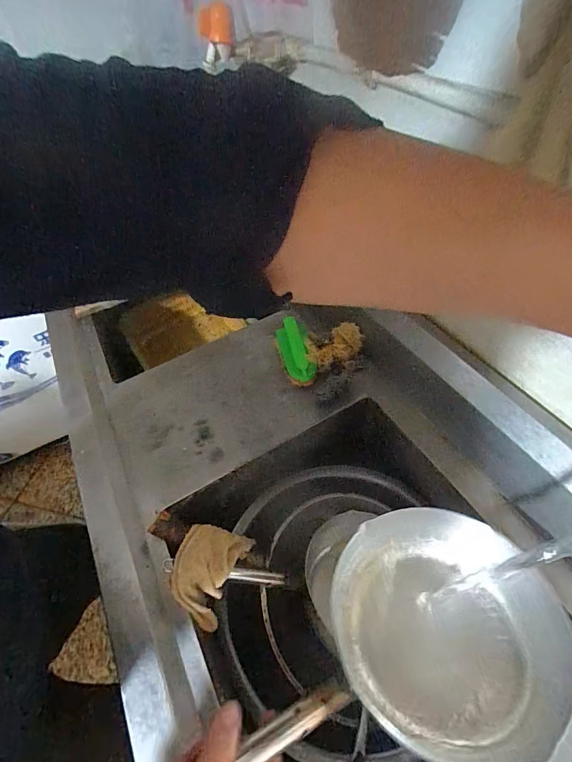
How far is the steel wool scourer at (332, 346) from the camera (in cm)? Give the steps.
Edge pixels: (308, 355), (364, 336)
Physical size across the view: about 10.9 cm
Size in the image = sqrt((364 - 308)^2 + (355 - 336)^2) = 59 px
Focal length: about 370 px
Distance from the camera = focal length * physical size / size in the image = 370 * 10.9 / 59 = 68.4 cm
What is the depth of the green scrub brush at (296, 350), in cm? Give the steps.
Edge pixels: (284, 317), (308, 385)
Physical size across the view: about 13.9 cm
Size in the image = sqrt((308 - 284)^2 + (385 - 317)^2) = 72 px
Distance from the camera = focal length * physical size / size in the image = 370 * 13.9 / 72 = 71.4 cm
